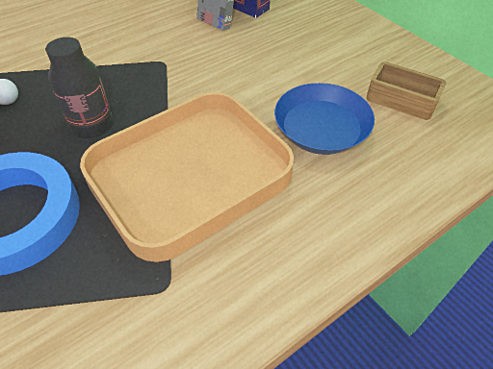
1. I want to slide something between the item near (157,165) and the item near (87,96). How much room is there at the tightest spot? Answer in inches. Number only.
1.2
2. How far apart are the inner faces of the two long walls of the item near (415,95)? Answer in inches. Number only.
1.3
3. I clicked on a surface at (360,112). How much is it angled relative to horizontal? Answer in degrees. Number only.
56
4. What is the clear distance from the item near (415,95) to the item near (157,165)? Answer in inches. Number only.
5.4
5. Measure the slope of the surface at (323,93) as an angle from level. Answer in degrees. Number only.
57
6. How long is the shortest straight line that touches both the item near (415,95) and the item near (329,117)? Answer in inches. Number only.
0.9
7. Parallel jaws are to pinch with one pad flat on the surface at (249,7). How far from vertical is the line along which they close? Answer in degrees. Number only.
90
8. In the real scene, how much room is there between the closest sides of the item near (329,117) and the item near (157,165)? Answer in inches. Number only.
0.5
